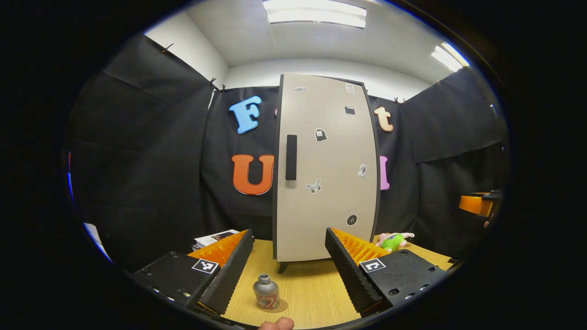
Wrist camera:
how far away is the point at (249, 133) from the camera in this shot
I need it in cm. I'd say 99.1 centimeters.
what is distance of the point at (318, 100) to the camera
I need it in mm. Around 478 millimeters.
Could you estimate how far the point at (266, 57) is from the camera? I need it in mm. The point at (266, 57) sits about 1586 millimeters away.
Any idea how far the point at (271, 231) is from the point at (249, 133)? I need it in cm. Around 77.0 centimeters.
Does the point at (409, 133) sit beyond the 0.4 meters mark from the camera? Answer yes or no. Yes
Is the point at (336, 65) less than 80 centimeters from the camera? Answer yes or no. No
